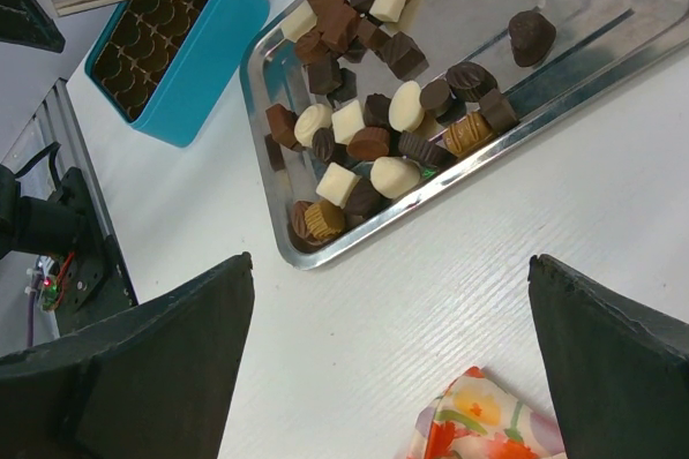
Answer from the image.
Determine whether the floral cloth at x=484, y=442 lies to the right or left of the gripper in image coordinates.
right
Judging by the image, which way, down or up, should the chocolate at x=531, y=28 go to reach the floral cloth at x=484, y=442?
down
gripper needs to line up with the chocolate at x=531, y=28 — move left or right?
right
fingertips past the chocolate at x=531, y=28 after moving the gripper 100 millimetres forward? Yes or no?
no
